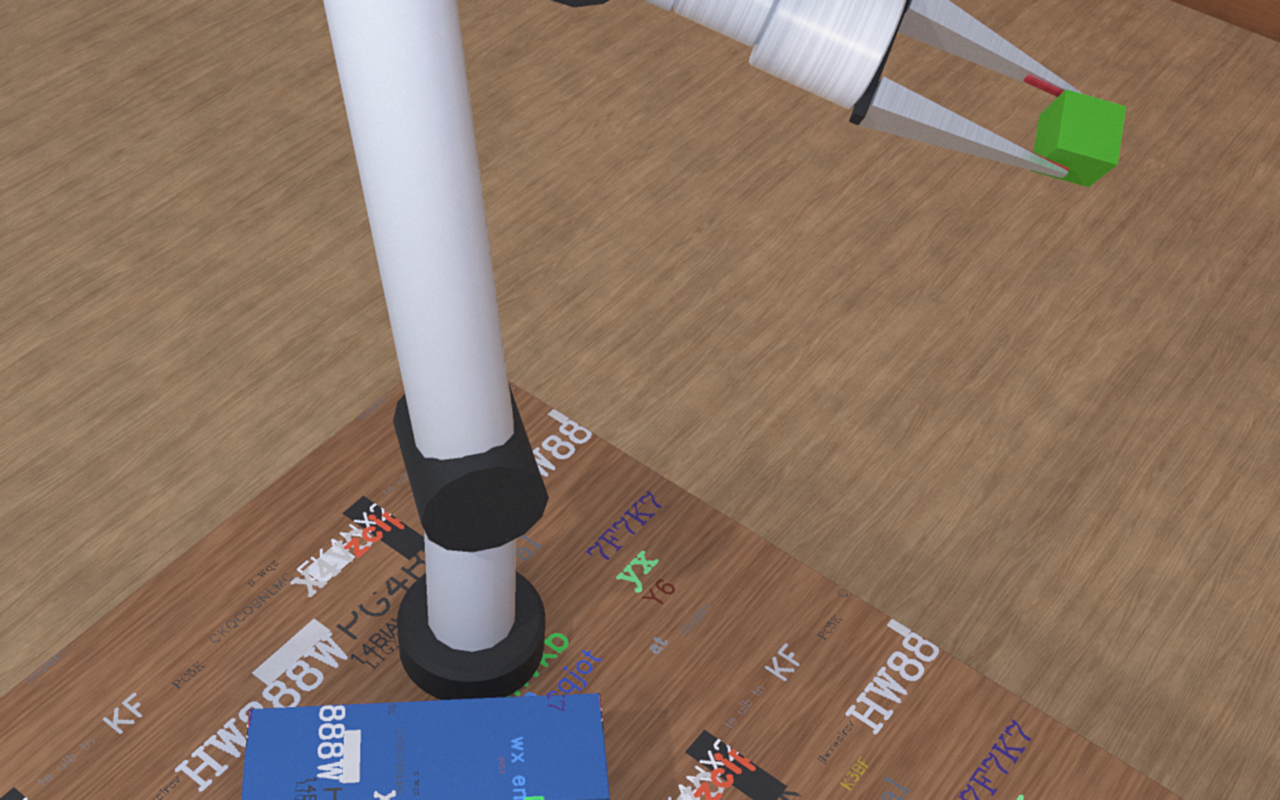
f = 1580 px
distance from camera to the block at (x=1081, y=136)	0.85 metres
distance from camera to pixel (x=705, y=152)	2.47 metres
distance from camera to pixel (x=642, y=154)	2.46 metres
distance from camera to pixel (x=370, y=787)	0.88 metres
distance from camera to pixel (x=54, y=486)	1.93 metres
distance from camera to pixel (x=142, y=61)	2.53 metres
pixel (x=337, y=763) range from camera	0.89 metres
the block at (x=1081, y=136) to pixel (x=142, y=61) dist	2.02 metres
